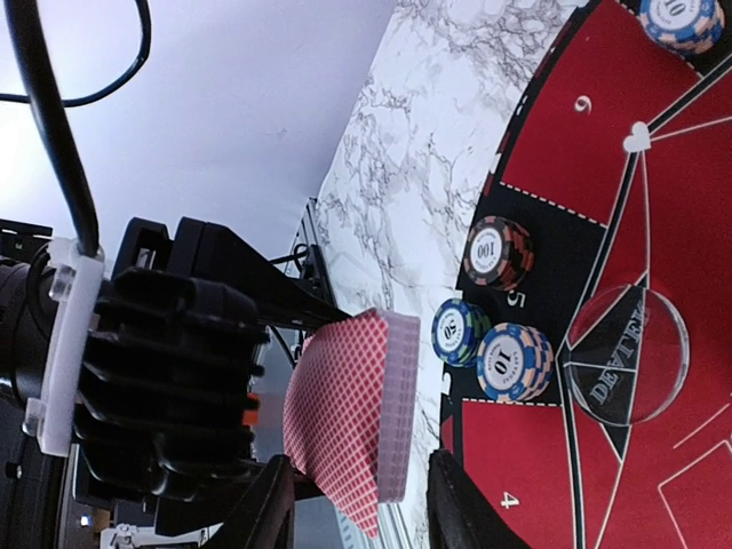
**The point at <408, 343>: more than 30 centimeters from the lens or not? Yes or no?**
no

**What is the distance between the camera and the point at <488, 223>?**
approximately 21.7 centimeters

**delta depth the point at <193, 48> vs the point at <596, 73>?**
approximately 29.9 centimeters

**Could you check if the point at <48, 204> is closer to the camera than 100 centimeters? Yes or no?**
yes

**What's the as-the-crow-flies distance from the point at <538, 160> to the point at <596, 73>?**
approximately 6.3 centimeters

